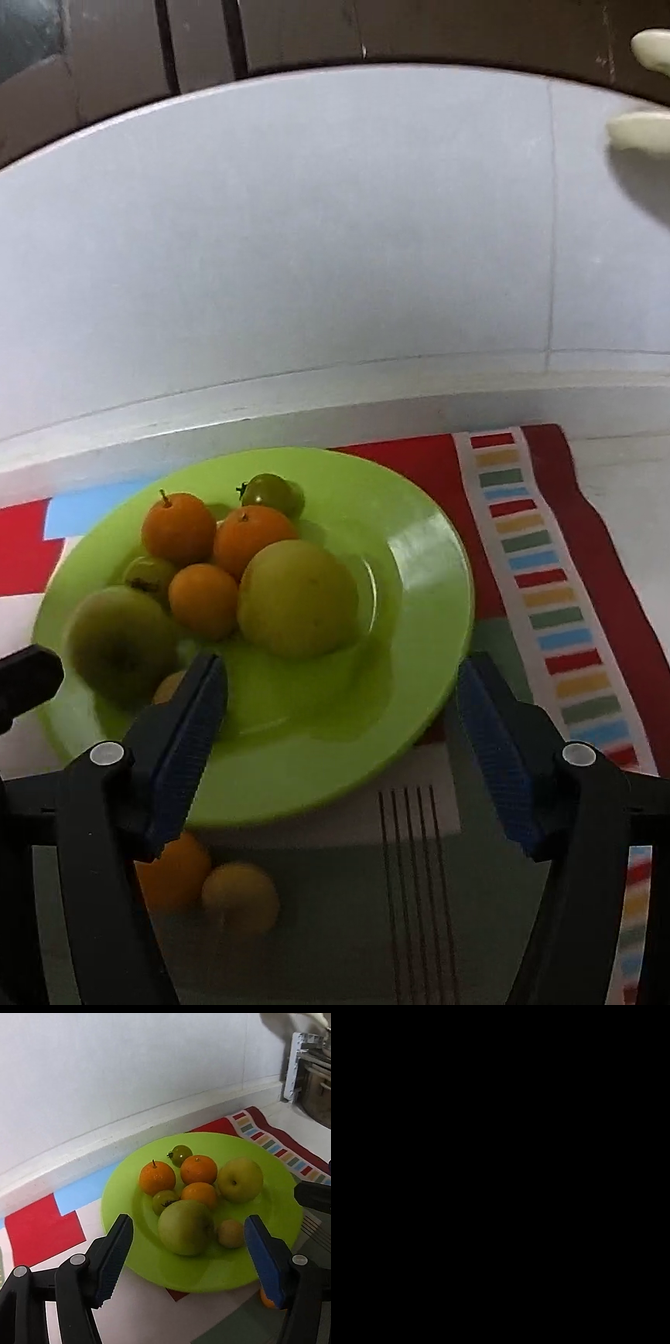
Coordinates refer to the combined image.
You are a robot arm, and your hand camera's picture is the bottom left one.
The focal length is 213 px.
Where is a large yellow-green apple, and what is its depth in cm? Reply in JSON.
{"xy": [240, 1180], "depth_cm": 20.8}
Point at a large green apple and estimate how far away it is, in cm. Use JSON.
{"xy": [184, 1228], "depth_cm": 16.1}
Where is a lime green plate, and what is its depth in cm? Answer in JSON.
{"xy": [278, 1202], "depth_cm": 21.9}
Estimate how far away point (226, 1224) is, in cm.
18.5
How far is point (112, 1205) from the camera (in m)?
0.216
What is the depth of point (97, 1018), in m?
0.180
